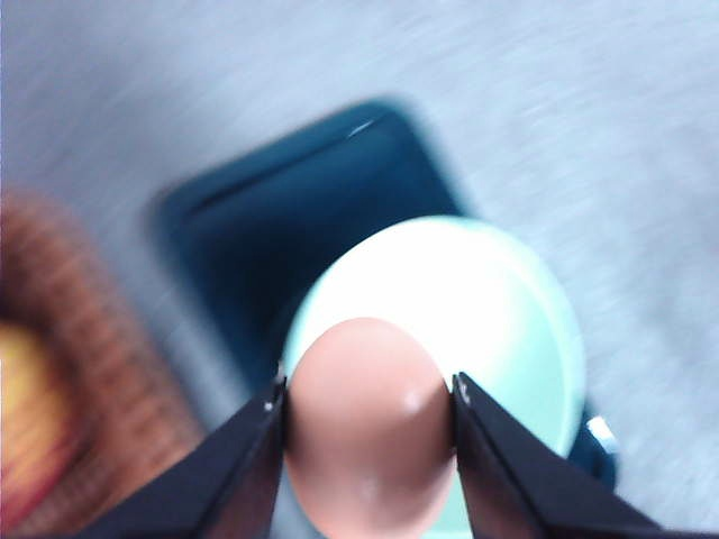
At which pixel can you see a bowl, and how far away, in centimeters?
x=494, y=304, 27.3 cm
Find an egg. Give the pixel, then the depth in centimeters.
x=370, y=427, 10.9 cm
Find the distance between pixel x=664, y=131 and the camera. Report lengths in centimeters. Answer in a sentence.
From where the picture was taken, pixel x=664, y=131 is about 38.8 cm away.
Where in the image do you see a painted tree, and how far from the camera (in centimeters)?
This image doesn't seem to have a painted tree in it.
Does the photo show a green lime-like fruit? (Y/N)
N
